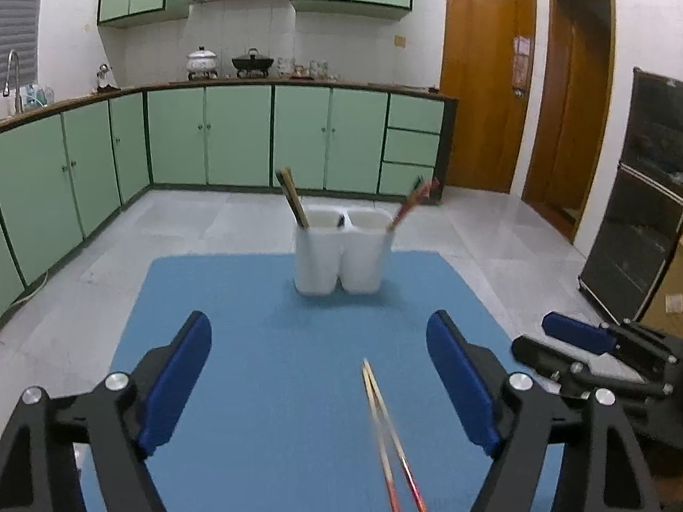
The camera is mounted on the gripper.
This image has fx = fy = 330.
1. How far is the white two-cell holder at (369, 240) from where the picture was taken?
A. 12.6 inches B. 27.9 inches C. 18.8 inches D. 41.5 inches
C
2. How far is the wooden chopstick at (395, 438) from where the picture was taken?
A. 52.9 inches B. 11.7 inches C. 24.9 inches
B
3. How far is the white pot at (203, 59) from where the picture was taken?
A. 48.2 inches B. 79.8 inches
B
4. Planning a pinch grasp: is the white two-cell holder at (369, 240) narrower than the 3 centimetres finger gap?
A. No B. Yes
A
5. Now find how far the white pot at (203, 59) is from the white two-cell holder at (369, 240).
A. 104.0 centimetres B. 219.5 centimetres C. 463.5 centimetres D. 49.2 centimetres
B
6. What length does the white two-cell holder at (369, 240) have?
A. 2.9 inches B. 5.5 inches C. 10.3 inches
B
